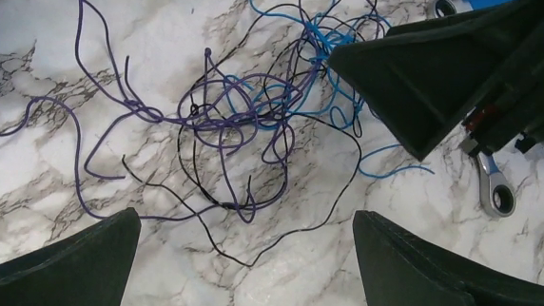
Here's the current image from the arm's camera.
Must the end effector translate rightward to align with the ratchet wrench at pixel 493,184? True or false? True
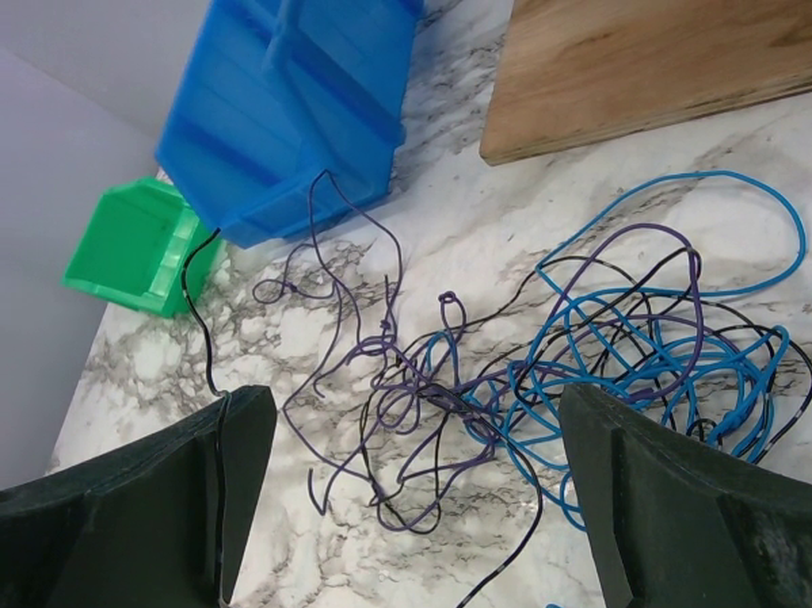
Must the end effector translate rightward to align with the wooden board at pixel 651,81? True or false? True
